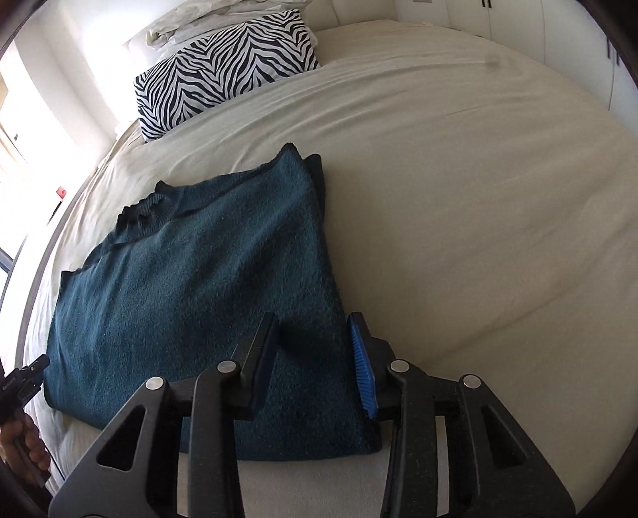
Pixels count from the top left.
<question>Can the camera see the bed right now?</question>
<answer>yes</answer>
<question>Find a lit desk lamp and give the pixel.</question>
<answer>There isn't a lit desk lamp in this view.</answer>
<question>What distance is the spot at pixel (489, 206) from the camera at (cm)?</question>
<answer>Looks like 16.0 cm.</answer>
